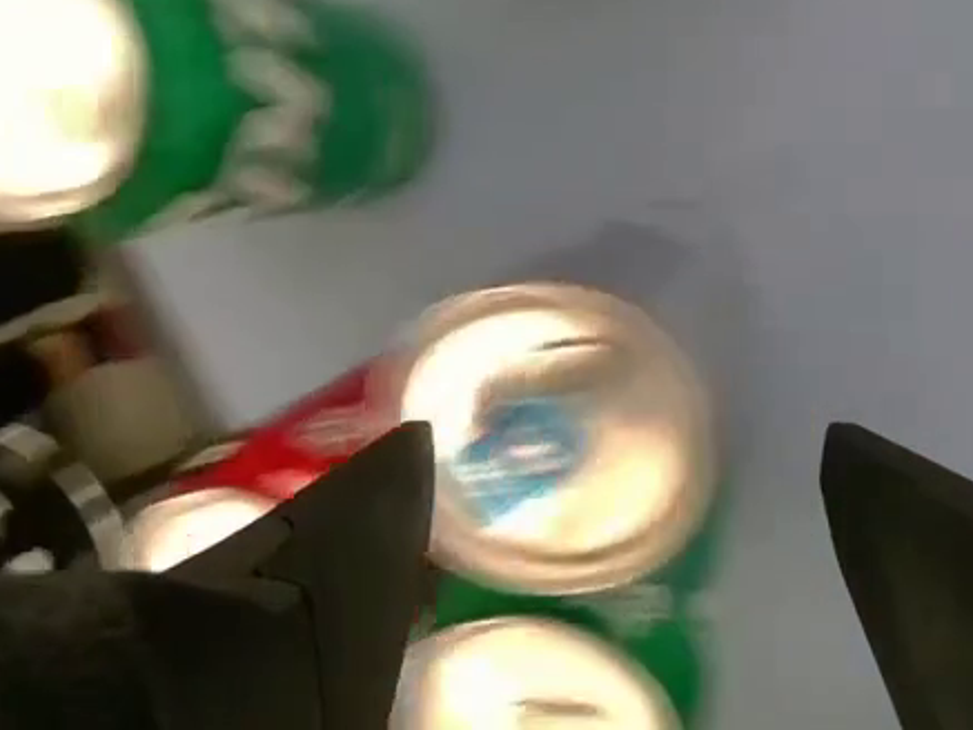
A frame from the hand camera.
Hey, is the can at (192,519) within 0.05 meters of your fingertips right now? no
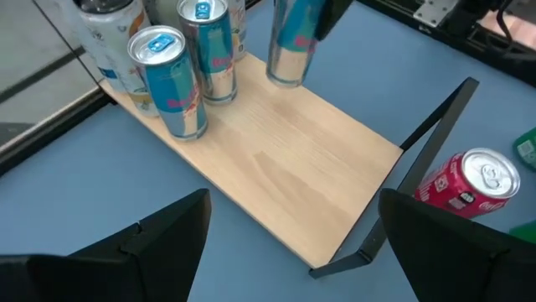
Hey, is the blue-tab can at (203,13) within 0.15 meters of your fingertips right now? no
